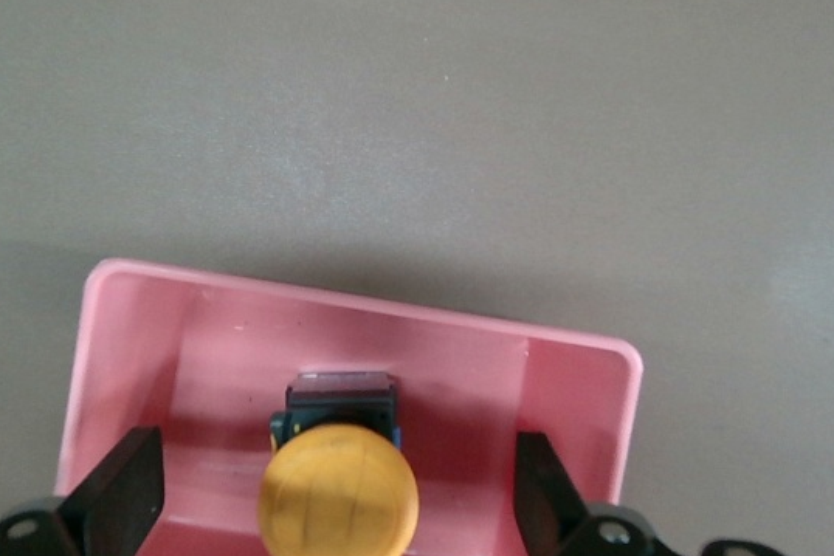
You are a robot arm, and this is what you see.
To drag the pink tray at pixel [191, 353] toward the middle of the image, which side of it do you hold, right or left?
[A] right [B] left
A
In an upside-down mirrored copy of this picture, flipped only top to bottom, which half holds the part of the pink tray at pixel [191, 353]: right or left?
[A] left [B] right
A
